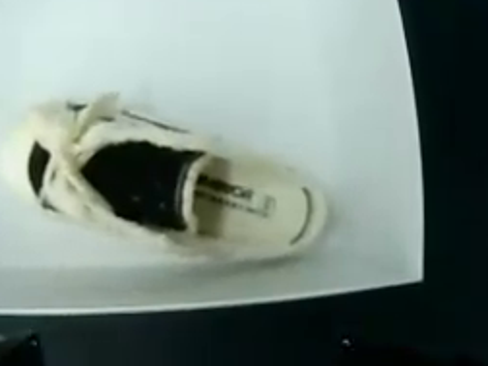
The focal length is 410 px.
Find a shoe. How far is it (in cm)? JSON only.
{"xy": [113, 169], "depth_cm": 27.8}
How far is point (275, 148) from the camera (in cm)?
34.3
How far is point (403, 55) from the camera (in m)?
0.206
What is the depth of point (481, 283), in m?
0.349
